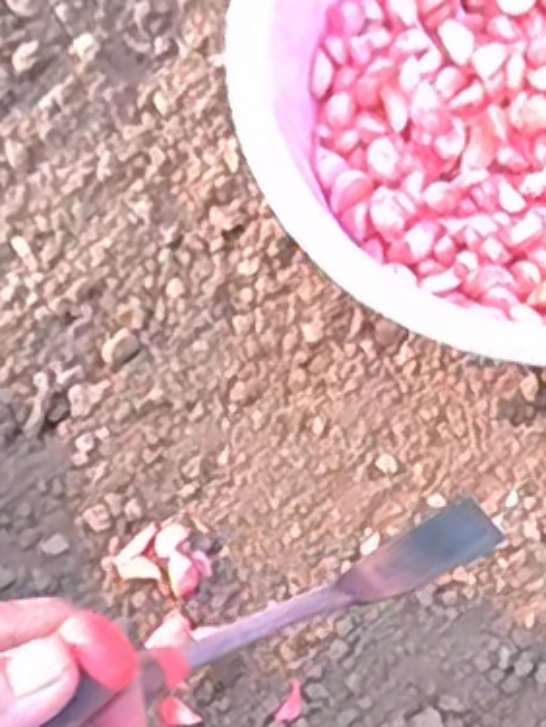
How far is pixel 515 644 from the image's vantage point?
0.668 metres

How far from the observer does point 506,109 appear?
0.750m

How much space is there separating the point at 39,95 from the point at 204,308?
0.188m

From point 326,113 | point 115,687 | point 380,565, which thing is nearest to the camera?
point 115,687

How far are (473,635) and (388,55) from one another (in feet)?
1.215

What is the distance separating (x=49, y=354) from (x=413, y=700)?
1.039 ft

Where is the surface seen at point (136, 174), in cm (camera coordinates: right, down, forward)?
(-8.9, -12.3, 77.7)

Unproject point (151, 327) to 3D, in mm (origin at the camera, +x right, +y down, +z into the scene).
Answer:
(-77, -22, 745)

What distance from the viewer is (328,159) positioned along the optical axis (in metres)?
0.720

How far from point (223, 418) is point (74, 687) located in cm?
42.8

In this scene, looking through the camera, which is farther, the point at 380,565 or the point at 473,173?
the point at 473,173

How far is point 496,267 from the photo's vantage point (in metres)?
0.701

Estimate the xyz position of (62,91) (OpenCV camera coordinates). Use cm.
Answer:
(-13.9, -18.1, 80.1)

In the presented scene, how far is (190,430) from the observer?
729mm

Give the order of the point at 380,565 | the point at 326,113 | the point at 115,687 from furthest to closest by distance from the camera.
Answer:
the point at 326,113 → the point at 380,565 → the point at 115,687

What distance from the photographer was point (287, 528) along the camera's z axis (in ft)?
2.300

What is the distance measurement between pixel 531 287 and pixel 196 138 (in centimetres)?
24.9

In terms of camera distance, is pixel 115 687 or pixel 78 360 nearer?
pixel 115 687

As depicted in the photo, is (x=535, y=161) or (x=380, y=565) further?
(x=535, y=161)

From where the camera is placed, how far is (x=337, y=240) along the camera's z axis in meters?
0.640

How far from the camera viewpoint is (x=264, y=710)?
0.670m

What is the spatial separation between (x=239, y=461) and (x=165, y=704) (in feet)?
0.514

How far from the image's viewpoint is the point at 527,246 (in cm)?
70.8
